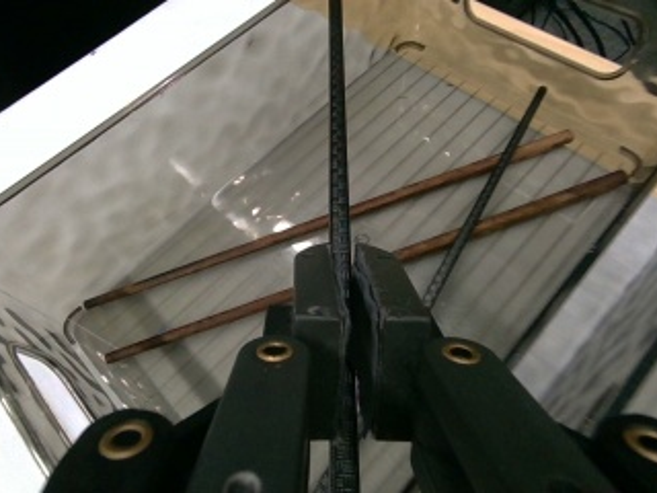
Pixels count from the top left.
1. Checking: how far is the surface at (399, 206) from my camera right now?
22.2 cm
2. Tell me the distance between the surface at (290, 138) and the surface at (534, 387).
16.7 cm
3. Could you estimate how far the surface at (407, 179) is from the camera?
22.9 cm
